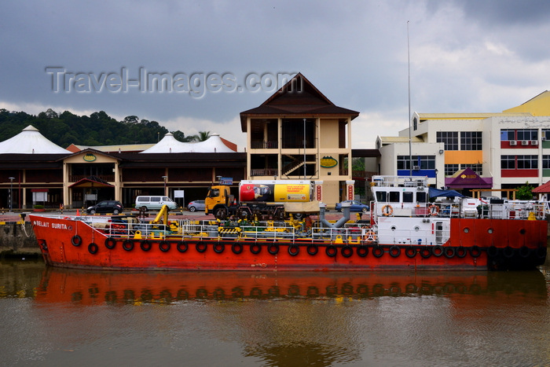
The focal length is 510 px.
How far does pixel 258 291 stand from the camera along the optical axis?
21.9 m

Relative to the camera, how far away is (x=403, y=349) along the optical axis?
1499 centimetres

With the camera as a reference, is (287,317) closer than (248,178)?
Yes

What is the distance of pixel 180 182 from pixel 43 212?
14670 mm

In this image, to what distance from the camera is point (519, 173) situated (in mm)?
54250

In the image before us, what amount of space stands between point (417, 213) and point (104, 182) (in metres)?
40.5

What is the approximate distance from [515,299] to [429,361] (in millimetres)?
8649

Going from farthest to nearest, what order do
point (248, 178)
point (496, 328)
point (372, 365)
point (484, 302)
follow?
point (248, 178) → point (484, 302) → point (496, 328) → point (372, 365)

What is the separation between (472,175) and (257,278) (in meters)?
35.5

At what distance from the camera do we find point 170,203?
48844 millimetres

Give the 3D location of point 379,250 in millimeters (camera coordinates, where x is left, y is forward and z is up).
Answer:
(-5101, 24750, -3272)

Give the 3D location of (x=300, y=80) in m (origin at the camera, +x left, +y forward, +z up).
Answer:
(-2.80, 55.41, 11.29)

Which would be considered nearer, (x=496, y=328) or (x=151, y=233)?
(x=496, y=328)

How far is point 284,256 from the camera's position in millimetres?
24781

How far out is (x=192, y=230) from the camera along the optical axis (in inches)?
1016

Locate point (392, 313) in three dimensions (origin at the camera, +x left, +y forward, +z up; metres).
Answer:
(-4.31, 18.55, -4.79)

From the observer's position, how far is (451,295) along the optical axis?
69.9 ft

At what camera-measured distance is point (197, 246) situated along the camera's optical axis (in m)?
24.9

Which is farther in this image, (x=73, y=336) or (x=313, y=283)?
(x=313, y=283)

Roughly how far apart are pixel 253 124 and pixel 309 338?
4326cm

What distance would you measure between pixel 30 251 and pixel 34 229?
492 centimetres

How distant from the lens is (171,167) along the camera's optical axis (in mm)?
57594

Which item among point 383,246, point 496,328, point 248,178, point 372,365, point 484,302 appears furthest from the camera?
point 248,178
